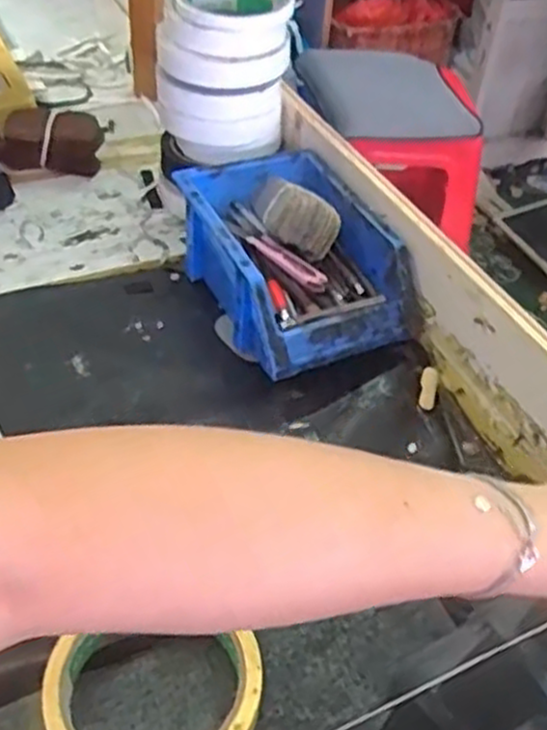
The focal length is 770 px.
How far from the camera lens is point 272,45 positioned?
1.926 ft

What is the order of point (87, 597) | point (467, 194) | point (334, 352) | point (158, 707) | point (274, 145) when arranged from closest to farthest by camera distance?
point (87, 597) → point (158, 707) → point (334, 352) → point (274, 145) → point (467, 194)

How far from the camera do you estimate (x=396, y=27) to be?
2285 millimetres

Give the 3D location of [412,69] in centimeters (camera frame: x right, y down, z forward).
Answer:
(31.9, -67.7, 172.9)

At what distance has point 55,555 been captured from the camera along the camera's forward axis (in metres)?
0.226

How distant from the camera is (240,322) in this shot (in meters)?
0.544

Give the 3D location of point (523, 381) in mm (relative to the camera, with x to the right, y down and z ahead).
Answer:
(155, 10, 471)

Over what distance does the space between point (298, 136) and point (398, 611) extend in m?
0.421

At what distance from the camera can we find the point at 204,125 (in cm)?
62.2

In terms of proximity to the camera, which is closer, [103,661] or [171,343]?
[103,661]

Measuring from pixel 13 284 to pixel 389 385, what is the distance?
0.298m

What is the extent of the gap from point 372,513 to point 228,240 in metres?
0.319

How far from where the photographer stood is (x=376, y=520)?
25.0 cm

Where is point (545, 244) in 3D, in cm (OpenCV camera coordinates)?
(80.0, -35.5, 221.1)

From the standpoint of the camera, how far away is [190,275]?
62.3 cm

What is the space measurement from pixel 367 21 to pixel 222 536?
7.640 feet

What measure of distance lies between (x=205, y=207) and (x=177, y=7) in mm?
160

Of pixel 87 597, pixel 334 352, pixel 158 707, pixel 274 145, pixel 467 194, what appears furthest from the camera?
pixel 467 194

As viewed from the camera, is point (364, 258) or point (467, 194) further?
point (467, 194)

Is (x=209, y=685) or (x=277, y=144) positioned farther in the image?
(x=277, y=144)

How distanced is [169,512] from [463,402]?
0.349 m

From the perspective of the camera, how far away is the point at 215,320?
1.930 feet

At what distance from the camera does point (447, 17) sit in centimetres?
243.7
